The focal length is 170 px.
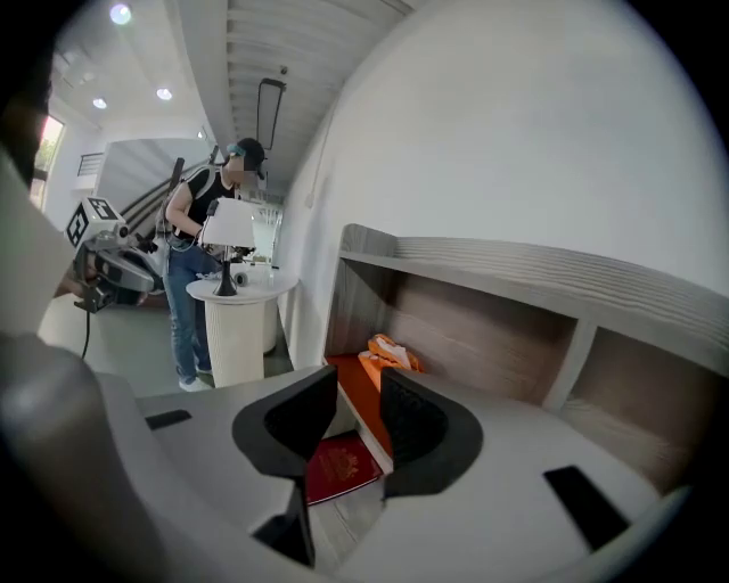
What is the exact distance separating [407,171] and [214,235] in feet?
2.05

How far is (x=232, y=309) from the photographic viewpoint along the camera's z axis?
0.63 m

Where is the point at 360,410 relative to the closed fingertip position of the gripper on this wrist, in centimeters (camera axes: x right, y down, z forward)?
(0.5, 12.8, 10.9)

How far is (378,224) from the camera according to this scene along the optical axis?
43.0 centimetres

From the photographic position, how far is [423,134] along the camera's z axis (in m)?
0.30

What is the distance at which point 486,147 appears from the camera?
0.19 m

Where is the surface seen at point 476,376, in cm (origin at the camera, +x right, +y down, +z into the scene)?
(16.5, 13.1, 20.3)

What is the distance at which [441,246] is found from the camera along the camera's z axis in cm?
26.1

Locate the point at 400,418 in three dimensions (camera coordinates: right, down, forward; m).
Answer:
(0.020, 0.068, 0.074)

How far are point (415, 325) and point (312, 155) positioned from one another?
6.510ft

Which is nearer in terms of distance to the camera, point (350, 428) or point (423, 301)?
point (423, 301)

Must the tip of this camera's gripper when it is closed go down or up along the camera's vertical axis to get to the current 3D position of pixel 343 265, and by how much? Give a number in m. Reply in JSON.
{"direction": "up", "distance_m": 0.089}

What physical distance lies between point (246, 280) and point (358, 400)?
30.35 inches

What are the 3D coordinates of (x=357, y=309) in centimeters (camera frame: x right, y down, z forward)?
(-0.9, 4.9, 35.2)

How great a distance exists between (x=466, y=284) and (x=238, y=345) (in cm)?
91.0

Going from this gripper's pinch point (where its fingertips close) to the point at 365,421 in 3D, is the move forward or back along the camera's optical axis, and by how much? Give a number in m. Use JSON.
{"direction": "forward", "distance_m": 0.091}

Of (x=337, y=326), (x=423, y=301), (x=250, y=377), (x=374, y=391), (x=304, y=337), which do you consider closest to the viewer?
(x=374, y=391)

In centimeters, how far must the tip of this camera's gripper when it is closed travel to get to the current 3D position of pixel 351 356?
26.5

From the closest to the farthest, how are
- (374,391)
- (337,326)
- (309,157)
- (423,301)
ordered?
1. (374,391)
2. (423,301)
3. (337,326)
4. (309,157)

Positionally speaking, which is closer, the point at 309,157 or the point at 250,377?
the point at 250,377

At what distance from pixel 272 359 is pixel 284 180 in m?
3.88

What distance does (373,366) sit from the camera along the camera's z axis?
0.28 m

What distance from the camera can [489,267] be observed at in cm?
19.2

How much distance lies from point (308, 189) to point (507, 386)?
1725 mm

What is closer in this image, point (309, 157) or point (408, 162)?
point (408, 162)

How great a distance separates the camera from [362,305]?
357 millimetres

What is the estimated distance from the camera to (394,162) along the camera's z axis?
388 millimetres
